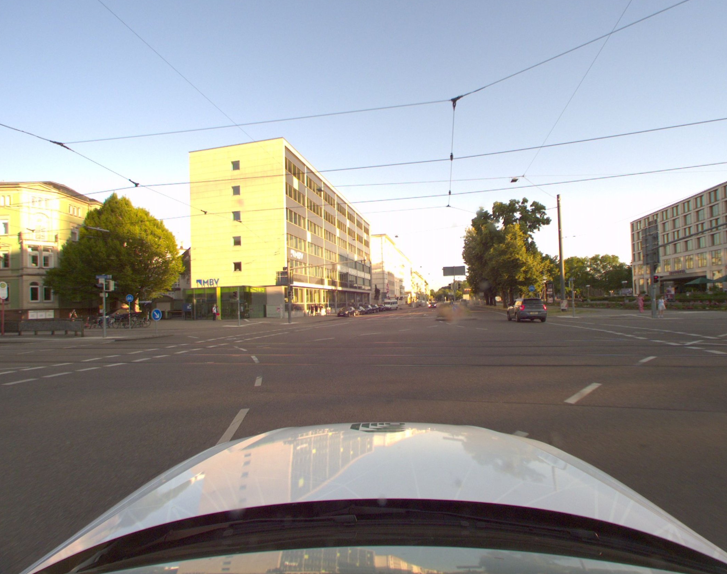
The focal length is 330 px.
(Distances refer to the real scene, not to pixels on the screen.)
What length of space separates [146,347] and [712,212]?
99.2 meters

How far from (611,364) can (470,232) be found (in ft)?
227

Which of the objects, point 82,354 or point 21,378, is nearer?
point 21,378

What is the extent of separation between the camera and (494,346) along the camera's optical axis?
10.4 m

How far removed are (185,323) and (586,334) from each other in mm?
33528

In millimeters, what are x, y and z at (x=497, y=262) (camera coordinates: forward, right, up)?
(42440, 17295, 3083)

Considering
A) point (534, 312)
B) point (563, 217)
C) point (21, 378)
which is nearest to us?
point (21, 378)

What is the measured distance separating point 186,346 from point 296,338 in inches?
169

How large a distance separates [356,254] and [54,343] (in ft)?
200

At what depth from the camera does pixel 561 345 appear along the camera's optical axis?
387 inches

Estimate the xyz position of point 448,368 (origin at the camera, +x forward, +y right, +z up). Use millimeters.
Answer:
(7027, 1836, -1733)

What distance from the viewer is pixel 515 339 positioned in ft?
38.4

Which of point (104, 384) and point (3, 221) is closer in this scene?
point (104, 384)

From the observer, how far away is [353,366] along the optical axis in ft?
26.0

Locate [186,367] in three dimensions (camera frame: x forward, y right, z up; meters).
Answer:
(8.55, -4.47, -2.02)

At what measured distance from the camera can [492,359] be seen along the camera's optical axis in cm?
803

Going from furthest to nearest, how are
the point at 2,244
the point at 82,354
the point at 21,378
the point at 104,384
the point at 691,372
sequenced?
the point at 2,244 → the point at 82,354 → the point at 21,378 → the point at 104,384 → the point at 691,372

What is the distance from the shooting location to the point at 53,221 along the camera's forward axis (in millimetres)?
41880

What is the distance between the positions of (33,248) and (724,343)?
5830 cm

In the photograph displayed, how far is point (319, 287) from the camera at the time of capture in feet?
179

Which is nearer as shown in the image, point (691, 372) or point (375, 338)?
point (691, 372)

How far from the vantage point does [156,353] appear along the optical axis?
38.4ft

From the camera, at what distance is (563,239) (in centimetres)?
3405
